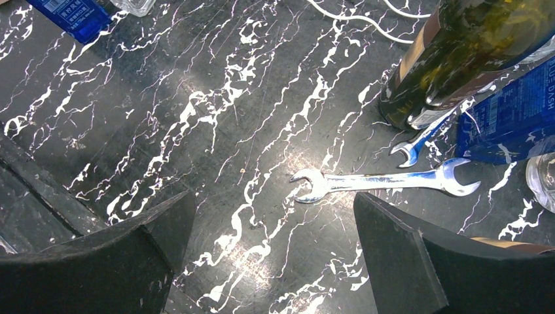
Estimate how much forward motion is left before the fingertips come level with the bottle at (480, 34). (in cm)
10.1
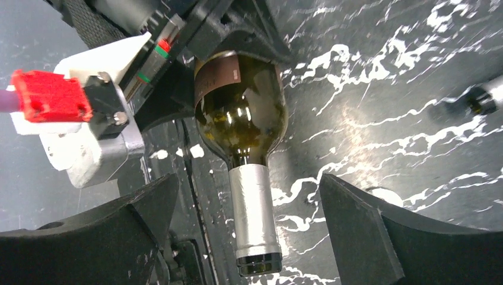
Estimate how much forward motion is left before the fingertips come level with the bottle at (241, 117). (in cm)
4.6
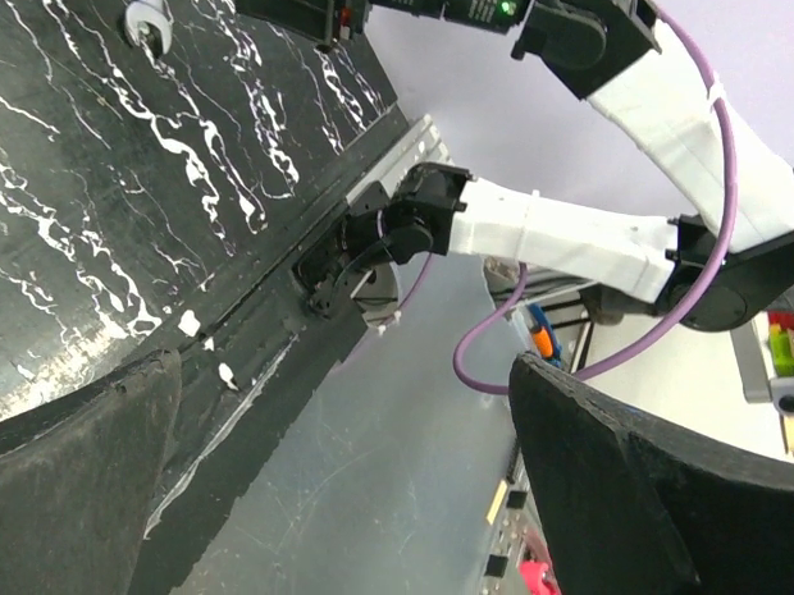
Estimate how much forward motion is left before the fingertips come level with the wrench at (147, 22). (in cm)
39.9
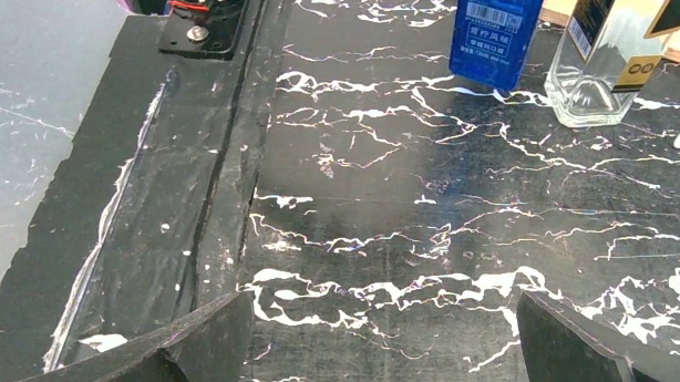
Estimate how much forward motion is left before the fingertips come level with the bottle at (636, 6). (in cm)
24.8
